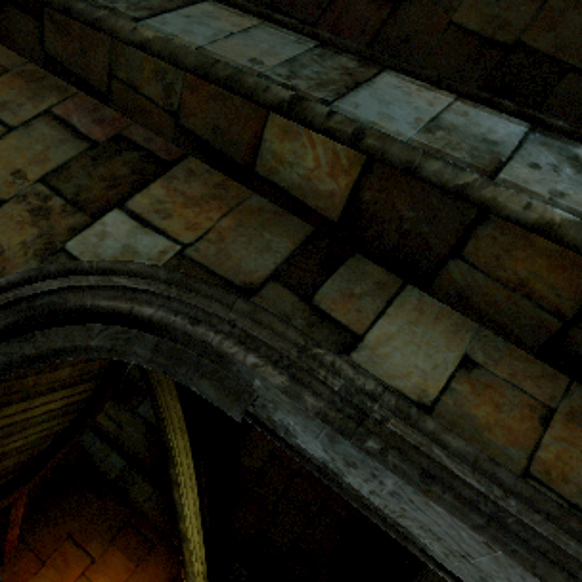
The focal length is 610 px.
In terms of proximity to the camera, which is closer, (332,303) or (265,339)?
(265,339)

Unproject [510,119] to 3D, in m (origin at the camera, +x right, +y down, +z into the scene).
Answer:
(1.03, -0.82, 3.15)

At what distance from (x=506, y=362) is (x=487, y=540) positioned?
33.1 inches

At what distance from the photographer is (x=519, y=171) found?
276 cm

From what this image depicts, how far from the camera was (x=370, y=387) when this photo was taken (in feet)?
8.37

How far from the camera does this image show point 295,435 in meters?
2.88

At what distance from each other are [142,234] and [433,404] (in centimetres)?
156

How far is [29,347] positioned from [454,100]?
94.5 inches

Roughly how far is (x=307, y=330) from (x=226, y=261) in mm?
528

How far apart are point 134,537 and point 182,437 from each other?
3.22 m

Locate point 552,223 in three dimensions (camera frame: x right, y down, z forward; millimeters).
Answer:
(962, -254, 2478)

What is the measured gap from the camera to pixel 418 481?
2.42m

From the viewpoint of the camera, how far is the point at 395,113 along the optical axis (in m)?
2.95

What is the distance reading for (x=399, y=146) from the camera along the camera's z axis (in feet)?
8.74

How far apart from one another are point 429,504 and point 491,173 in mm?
1376

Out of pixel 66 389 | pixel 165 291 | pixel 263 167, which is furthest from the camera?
pixel 66 389

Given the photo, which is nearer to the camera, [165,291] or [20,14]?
[165,291]

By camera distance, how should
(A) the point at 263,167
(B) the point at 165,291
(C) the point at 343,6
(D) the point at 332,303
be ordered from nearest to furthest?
(B) the point at 165,291 → (D) the point at 332,303 → (A) the point at 263,167 → (C) the point at 343,6

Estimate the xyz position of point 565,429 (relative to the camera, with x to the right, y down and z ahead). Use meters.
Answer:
(1.12, 0.58, 2.74)

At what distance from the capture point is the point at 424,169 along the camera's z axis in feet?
8.60

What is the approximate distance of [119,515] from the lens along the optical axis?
1089cm

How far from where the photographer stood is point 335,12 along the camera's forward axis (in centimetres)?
477

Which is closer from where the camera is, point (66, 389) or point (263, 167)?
point (263, 167)
